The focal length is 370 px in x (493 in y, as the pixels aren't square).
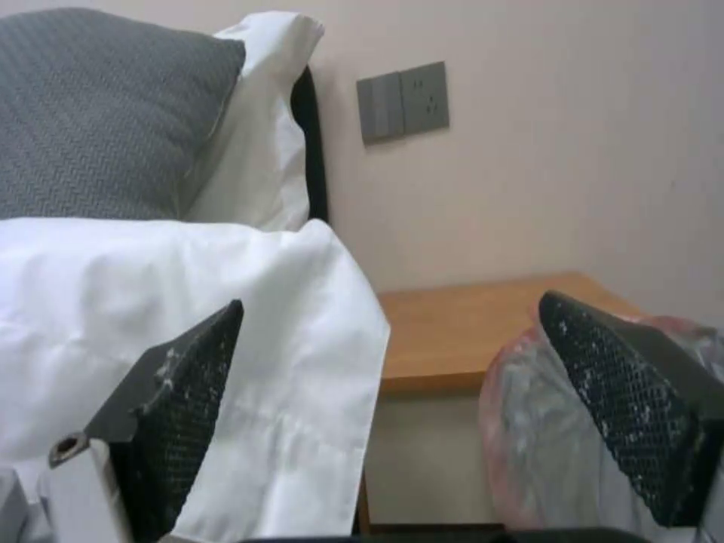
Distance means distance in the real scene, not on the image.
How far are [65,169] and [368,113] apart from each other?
19.06 inches

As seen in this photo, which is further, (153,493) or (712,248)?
(712,248)

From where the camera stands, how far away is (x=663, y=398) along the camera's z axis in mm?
75

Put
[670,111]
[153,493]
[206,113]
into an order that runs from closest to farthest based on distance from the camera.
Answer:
[153,493] → [206,113] → [670,111]

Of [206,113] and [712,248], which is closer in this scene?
[206,113]

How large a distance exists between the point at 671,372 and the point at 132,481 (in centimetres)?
11.2

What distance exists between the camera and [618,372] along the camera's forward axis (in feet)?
0.286

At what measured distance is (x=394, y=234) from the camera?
749mm

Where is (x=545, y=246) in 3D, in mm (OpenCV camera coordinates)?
(352, -39, 695)

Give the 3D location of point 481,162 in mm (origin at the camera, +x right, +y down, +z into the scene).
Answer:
(223, -155, 677)

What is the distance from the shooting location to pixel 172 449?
3.24 inches

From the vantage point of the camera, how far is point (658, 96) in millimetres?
592

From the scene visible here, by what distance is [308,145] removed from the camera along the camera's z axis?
0.719 meters

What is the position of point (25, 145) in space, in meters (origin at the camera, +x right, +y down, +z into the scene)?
(-0.335, -0.097, 0.365)

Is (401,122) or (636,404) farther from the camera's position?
(401,122)

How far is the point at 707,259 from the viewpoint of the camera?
646 millimetres

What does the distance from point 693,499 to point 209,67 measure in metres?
0.561

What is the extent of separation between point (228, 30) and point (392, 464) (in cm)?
61.5

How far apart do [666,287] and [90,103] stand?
0.917m

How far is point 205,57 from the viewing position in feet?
1.634

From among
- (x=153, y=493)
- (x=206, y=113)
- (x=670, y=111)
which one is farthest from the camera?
(x=670, y=111)

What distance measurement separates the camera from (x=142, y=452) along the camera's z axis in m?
0.073

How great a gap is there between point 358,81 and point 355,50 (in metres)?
0.041
